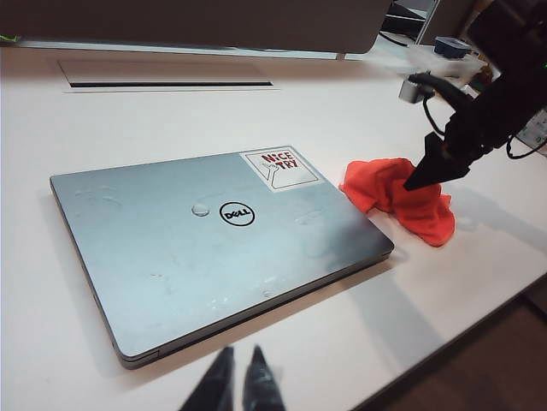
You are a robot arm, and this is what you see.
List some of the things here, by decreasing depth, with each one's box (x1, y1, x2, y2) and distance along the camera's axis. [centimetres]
- small dark blue box: [434, 37, 472, 59]; 100.0 cm
- black monitor: [0, 0, 391, 53]; 96.4 cm
- silver laptop: [50, 146, 393, 368]; 37.3 cm

